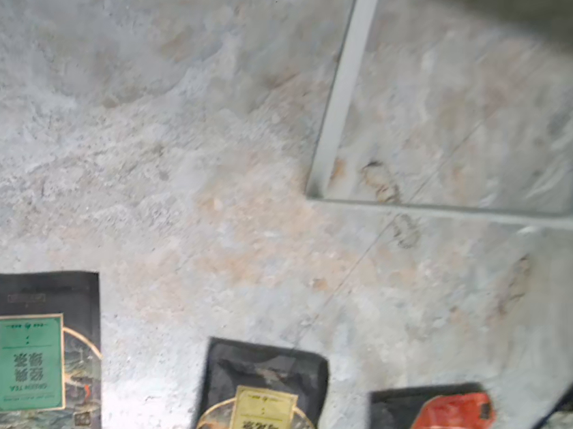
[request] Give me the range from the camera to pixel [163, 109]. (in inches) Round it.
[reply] 10 in.
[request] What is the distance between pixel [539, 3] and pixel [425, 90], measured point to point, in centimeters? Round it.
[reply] 9 cm.
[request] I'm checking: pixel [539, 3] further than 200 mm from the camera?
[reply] Yes.
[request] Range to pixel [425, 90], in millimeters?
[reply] 306 mm.
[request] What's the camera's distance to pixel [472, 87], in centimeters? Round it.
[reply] 32 cm.
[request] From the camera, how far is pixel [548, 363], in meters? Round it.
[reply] 0.36 m.
